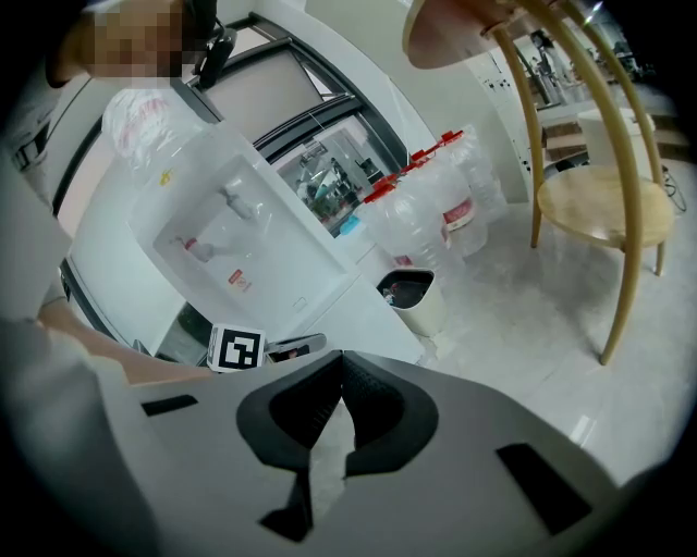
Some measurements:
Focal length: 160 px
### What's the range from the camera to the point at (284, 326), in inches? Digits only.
13.4

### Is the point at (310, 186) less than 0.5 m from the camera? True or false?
False

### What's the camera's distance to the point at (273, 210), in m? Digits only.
0.294

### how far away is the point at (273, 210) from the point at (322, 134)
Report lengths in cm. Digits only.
111.2

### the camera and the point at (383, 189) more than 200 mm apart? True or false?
True

